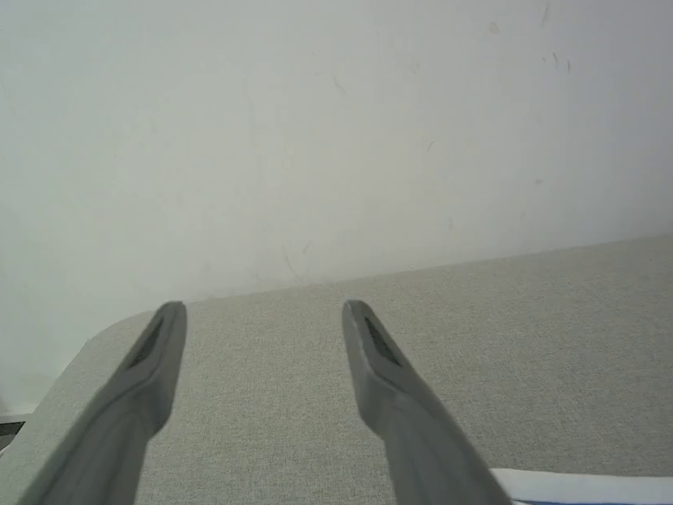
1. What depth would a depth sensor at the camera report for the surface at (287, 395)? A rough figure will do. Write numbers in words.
Thirteen inches.
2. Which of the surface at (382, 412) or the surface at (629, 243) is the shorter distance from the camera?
The surface at (382, 412).
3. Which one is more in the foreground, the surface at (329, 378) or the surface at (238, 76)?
The surface at (329, 378).
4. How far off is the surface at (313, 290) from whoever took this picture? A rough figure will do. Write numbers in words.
Twenty inches.
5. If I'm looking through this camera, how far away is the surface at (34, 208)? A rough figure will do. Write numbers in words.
Twenty-four inches.
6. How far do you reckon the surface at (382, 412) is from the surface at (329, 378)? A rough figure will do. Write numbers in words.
Eleven inches.
